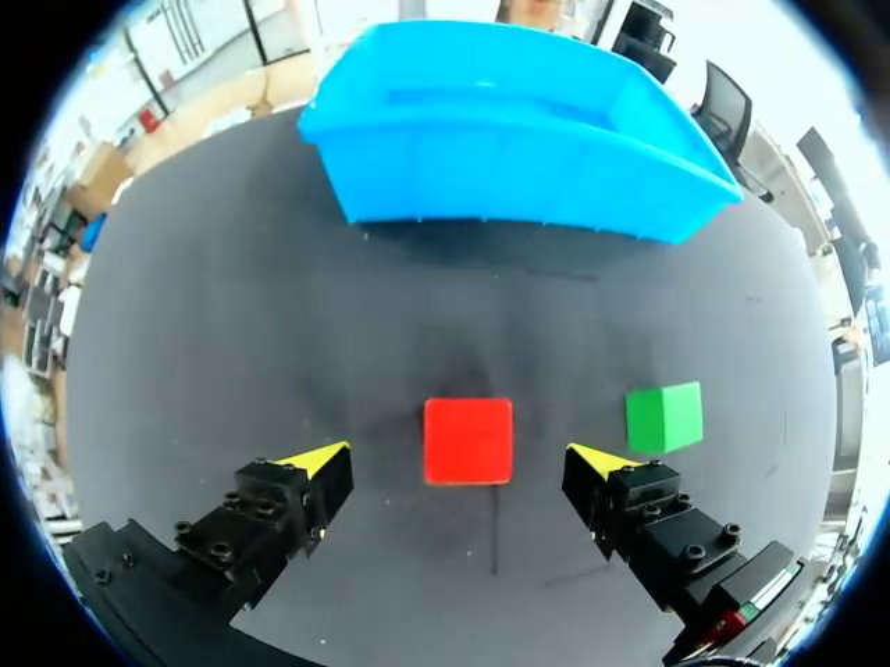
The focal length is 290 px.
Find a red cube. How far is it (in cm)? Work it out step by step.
Pixel: (467, 431)
Opposite edges: (424, 441), (512, 441)
Apparent size = 512 - 424 = 88 px
Actual size ≈ 2.9 cm
Distance = focal length * actual size / apparent size = 290 * 2.9 / 88 = 9.6 cm
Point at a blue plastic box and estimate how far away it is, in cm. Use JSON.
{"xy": [440, 118], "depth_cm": 8.1}
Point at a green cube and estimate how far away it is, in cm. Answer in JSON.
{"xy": [665, 423], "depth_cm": 10.2}
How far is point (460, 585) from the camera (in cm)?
10.3
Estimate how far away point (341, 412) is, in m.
0.120
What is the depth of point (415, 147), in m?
0.096
